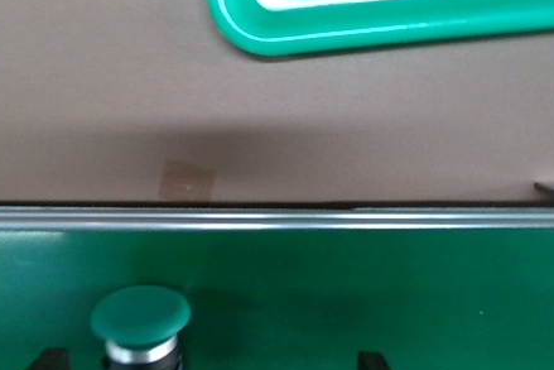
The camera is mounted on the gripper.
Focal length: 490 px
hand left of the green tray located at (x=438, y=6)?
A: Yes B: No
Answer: A
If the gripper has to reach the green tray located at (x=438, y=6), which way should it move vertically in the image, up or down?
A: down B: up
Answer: B
